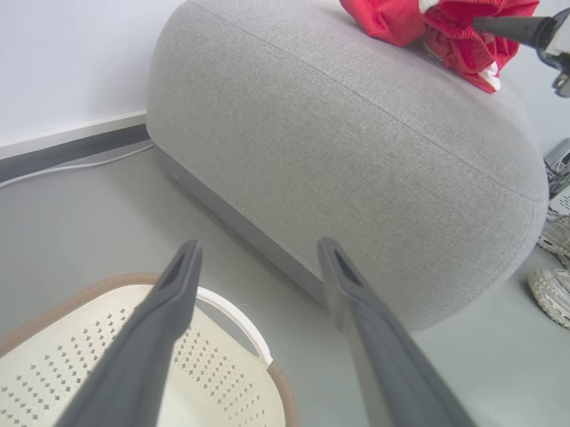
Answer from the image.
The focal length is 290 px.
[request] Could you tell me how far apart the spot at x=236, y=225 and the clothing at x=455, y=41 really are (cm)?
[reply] Around 37.5 centimetres.
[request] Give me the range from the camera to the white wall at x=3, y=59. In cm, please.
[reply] Around 36.7 centimetres.
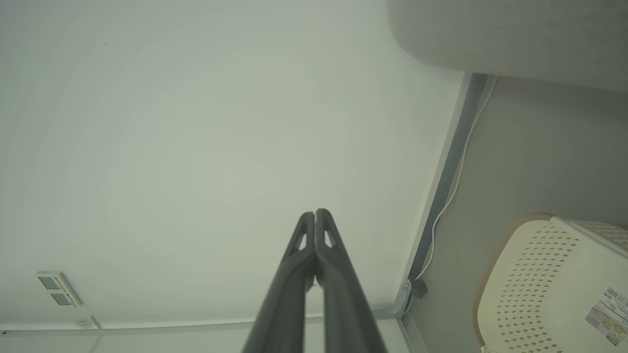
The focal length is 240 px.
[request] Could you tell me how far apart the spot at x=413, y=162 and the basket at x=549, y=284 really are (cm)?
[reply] Around 41.6 centimetres.
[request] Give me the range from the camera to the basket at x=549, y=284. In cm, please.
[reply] Around 42.8 centimetres.
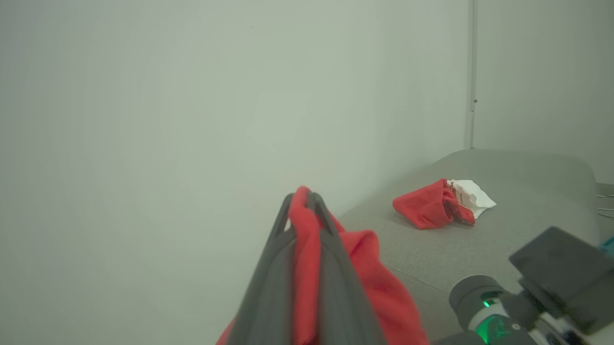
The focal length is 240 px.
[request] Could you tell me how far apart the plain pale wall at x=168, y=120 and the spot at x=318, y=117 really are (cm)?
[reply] Around 41.8 centimetres.
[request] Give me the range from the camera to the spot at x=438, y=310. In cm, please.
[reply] Around 39.5 centimetres.
